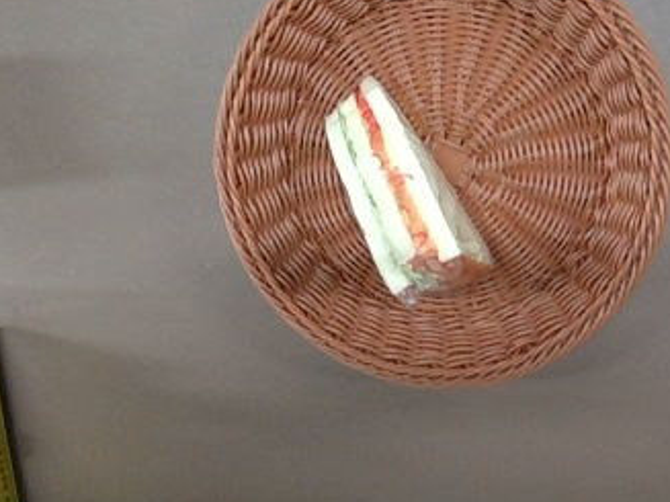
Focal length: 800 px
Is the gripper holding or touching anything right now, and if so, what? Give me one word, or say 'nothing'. Nothing
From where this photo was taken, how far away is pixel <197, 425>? About 642 millimeters from the camera.
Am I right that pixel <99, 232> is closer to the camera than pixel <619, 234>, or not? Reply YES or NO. NO.
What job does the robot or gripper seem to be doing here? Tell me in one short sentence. It seems to be picking up a wrapped sandwich from a woven basket or placing it there.
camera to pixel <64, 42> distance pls Depth: 595 millimeters.
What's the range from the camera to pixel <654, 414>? Depth: 575 millimeters.
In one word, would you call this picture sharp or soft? Soft
